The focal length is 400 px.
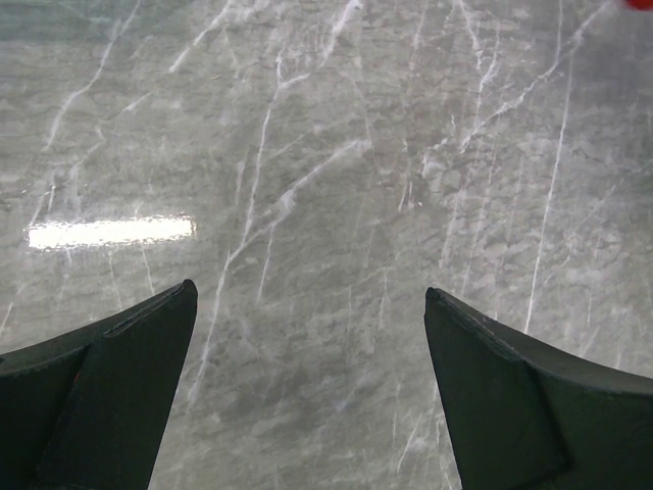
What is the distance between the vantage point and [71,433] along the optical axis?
78mm

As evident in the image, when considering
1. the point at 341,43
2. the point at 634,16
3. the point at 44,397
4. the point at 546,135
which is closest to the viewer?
the point at 44,397

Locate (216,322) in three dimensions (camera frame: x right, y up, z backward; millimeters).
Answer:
(-80, -55, -296)

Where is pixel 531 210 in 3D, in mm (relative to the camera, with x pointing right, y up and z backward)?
(204, 36, -394)

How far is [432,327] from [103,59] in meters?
0.29

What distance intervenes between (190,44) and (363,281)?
23.1 centimetres

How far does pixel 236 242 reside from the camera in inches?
12.00

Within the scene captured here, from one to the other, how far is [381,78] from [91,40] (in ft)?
0.75

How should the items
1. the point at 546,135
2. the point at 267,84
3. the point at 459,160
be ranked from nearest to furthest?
the point at 267,84, the point at 459,160, the point at 546,135

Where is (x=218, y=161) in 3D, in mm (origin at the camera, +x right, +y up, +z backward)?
(-81, 66, -306)

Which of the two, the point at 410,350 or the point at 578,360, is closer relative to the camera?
the point at 578,360

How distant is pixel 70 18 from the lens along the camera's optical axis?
28.1cm

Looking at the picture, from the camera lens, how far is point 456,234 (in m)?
0.36

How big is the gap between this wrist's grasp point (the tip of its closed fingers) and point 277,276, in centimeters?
16.6

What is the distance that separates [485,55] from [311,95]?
0.624 feet

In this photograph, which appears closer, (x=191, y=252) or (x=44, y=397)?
(x=44, y=397)

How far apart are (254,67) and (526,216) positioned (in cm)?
28.9

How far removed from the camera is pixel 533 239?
1.284 feet

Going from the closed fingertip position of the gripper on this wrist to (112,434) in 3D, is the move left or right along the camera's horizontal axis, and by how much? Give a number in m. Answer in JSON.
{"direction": "left", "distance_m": 0.044}

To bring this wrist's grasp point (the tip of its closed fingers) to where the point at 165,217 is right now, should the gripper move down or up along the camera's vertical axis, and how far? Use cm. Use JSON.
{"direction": "up", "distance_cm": 3.9}

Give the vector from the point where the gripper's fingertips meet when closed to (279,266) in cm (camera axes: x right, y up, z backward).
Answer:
(-3.0, 0.3, -16.4)

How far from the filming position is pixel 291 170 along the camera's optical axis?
322mm

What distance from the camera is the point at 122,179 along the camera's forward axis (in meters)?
0.28

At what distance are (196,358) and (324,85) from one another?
0.24 meters

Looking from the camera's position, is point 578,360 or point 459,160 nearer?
point 578,360

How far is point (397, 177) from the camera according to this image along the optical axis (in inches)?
13.83

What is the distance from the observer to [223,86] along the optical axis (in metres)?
0.31
